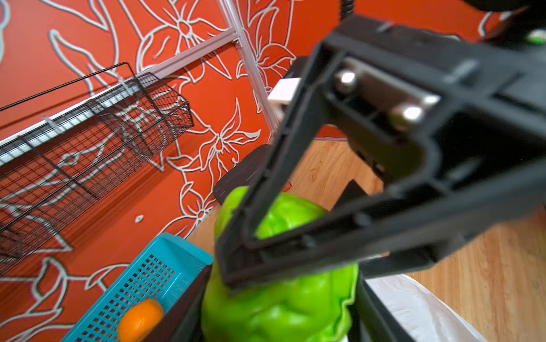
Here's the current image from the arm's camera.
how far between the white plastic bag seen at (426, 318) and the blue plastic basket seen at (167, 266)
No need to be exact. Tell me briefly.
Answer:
Approximately 511 mm.
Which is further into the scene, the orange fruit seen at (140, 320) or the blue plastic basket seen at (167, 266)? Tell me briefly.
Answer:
The blue plastic basket sits farther back.
